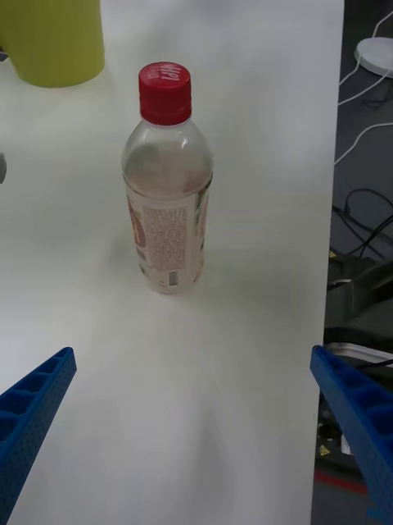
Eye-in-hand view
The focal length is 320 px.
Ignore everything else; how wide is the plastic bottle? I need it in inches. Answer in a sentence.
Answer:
The real width of the plastic bottle is roughly 2.4 inches.
